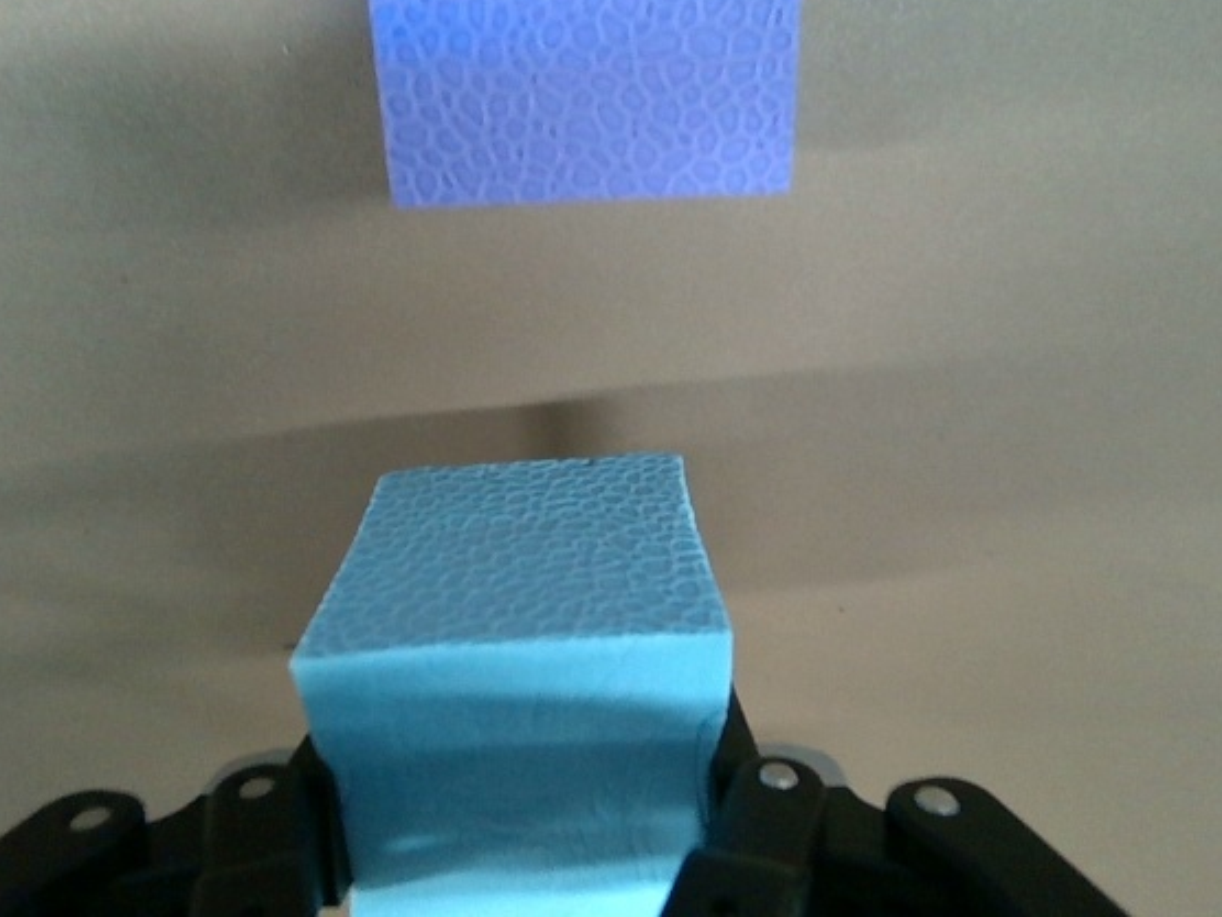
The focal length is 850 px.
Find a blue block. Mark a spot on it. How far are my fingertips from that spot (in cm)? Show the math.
Where the fingertips would meet: pixel (540, 702), depth: about 16.4 cm
Blue block: pixel (515, 652), depth: about 12.0 cm
Ahead = object depth - fingertip depth = 12.0 - 16.4 = -4.4 cm
Right of the fingertips: about -0.1 cm
Down from the fingertips: about -2.3 cm
Straight-line distance = sqrt(ahead^2 + right^2 + down^2) = sqrt((-4.4)^2 + (-0.1)^2 + (-2.3)^2) = 5.0 cm
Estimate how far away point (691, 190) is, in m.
0.13
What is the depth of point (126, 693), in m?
0.24
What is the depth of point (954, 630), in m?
0.25
